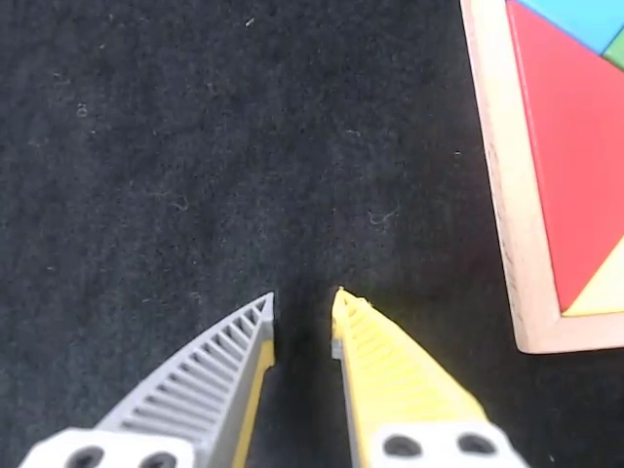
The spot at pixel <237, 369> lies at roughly 95 millimetres from the camera.
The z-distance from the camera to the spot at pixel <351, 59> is 148 millimetres.
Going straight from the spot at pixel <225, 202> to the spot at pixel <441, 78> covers 81 millimetres.
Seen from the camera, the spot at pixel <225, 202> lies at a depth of 145 millimetres.
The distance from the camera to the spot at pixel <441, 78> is 145 millimetres.
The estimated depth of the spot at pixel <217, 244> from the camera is 143 millimetres.
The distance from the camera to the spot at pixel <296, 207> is 143 millimetres.
